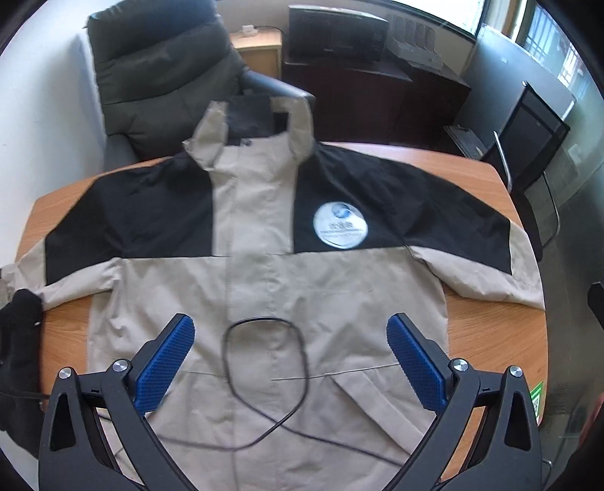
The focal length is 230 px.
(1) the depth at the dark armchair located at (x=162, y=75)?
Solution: ~603 mm.
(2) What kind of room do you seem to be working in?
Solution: An office
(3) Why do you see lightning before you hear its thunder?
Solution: Light travels much faster through air than sound does, so the flash arrives first.
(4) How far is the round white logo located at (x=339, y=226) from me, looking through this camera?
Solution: ~328 mm.
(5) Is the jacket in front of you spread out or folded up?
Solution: The jacket is spread out flat with its sleeves stretched to the sides.
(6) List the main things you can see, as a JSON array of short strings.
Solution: ["jacket", "wooden table", "black cable", "padded dark chair", "black chair with metal arms", "dark cabinet", "gripper fingers with blue pads"]
